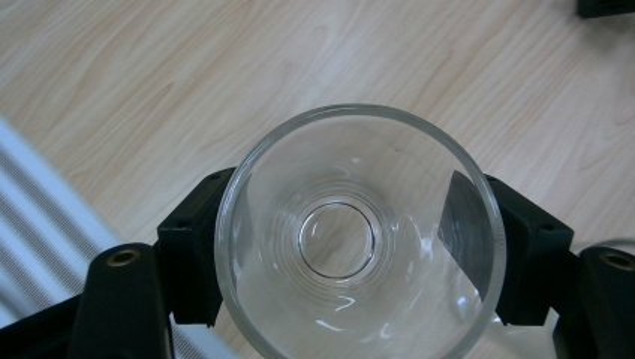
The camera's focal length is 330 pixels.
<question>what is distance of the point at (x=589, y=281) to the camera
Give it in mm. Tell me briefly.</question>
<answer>Close to 61 mm.</answer>
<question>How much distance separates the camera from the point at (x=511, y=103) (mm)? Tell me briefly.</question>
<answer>It's about 248 mm away.</answer>
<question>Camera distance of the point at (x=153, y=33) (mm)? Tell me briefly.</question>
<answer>270 mm, roughly.</answer>
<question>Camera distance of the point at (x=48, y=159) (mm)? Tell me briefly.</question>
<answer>I'd say 249 mm.</answer>
